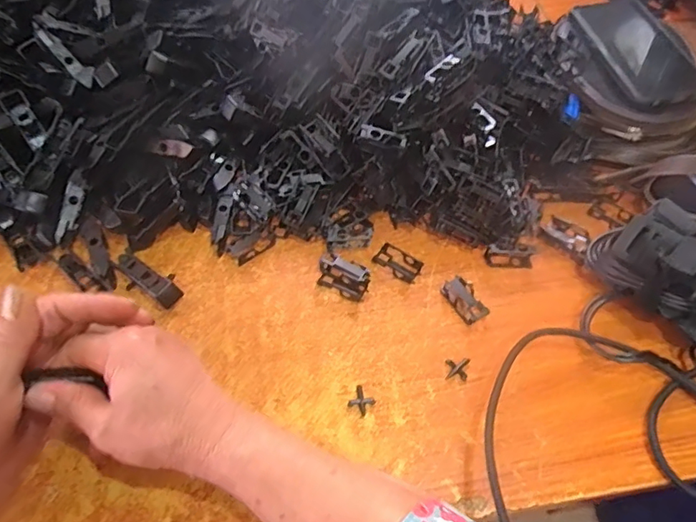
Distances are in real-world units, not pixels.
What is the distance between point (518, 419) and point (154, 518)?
24.9 cm

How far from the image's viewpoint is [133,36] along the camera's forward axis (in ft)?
1.534

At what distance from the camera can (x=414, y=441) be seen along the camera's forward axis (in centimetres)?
34.6

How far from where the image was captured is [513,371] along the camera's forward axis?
0.375 meters

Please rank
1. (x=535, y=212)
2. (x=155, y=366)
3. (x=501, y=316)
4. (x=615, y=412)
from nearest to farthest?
(x=155, y=366), (x=615, y=412), (x=501, y=316), (x=535, y=212)

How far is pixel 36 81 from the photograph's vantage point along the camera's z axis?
0.434 meters

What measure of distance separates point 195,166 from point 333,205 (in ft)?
0.399

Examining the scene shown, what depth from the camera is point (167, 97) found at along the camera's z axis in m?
0.444

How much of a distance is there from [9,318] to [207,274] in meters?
0.158

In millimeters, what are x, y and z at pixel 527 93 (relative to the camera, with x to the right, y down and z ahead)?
(163, -152, 473)

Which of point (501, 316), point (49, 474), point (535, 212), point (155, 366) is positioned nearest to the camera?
point (155, 366)

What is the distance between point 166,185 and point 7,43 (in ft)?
0.606

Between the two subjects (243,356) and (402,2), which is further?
(402,2)

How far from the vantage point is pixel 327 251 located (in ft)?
1.398

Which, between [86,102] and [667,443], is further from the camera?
[86,102]

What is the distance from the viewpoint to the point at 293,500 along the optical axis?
10.57 inches

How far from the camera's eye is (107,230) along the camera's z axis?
425mm

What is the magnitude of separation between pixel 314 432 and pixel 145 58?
1.152ft

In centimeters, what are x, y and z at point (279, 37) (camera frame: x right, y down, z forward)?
(-6.3, -20.5, 47.7)

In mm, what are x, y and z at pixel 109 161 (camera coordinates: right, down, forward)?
(-199, -82, 427)

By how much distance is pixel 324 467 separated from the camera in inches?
11.07

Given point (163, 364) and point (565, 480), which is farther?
point (565, 480)
